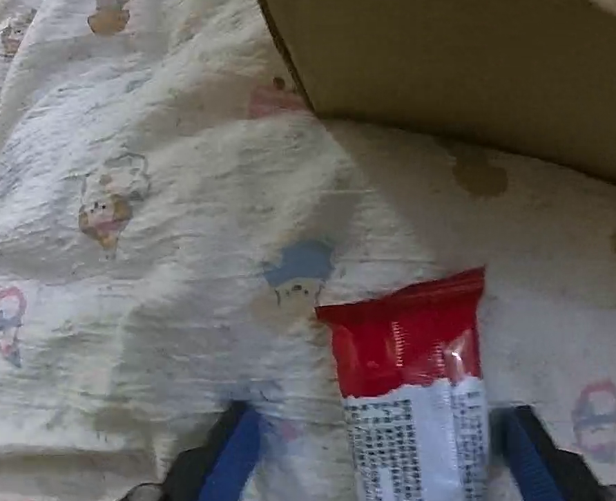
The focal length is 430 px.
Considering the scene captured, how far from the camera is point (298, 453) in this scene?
0.102 m

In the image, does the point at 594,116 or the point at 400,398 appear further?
the point at 400,398

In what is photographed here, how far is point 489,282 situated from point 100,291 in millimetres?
110

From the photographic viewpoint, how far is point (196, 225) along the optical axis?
4.36 inches

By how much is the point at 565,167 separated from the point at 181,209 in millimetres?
113

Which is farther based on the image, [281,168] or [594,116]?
[281,168]

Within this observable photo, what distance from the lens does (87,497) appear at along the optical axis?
0.106m

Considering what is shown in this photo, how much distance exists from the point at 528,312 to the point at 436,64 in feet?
0.243

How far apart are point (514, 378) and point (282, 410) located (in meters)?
0.063

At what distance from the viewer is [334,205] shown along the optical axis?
0.111 meters

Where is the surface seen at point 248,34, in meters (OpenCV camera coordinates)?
(-0.022, -0.073, 0.130)

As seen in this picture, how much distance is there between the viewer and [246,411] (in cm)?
9.8

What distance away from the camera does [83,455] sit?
10.7 cm

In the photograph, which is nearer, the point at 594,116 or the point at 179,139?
the point at 594,116

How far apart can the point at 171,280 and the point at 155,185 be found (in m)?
0.027

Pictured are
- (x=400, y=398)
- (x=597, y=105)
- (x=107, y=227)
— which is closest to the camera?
(x=597, y=105)

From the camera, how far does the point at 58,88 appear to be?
0.463ft

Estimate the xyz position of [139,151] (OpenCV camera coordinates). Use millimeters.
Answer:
(-50, -30, 117)

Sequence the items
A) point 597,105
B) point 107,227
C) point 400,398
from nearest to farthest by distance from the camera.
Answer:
point 597,105 < point 400,398 < point 107,227

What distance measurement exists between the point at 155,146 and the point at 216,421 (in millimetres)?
78

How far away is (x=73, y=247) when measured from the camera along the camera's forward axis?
117 millimetres

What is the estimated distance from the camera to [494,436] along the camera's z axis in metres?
0.099

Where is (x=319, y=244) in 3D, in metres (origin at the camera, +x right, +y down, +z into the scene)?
(0.003, -0.002, 0.109)
